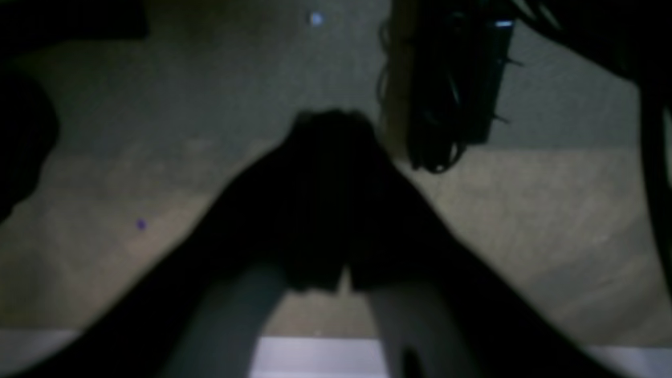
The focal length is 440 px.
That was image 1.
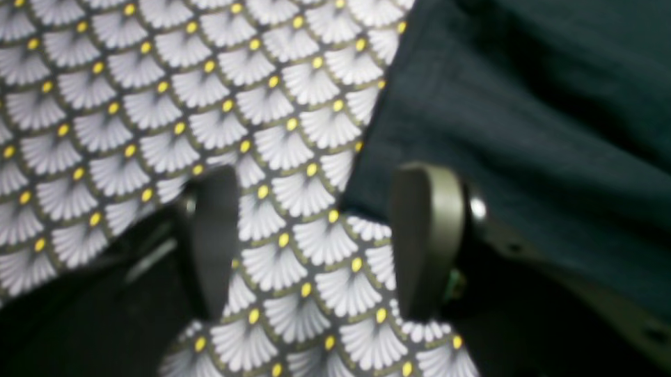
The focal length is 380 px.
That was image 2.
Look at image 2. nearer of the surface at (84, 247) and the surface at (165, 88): surface at (84, 247)
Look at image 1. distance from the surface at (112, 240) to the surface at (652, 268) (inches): 44.2
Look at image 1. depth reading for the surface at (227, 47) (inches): 25.0
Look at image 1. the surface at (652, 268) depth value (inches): 36.7
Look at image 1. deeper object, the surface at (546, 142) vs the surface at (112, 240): surface at (112, 240)
